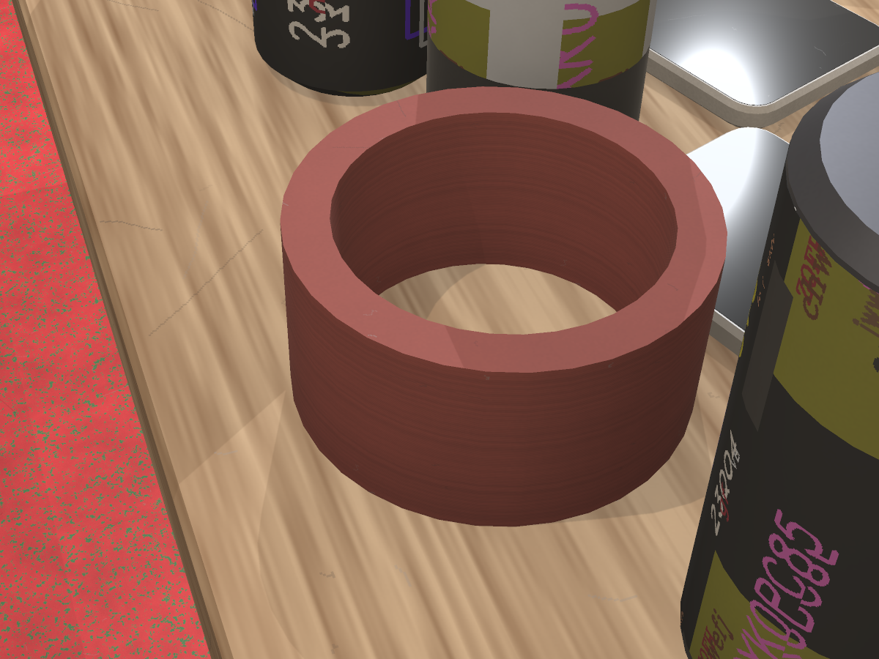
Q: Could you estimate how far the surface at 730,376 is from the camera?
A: 348 millimeters
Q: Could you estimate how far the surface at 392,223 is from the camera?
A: 354 millimeters
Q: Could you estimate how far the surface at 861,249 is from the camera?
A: 198 millimeters
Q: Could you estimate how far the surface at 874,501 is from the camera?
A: 218 millimeters
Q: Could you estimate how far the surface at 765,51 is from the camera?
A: 437 millimeters
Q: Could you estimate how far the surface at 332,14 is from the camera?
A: 403 millimeters
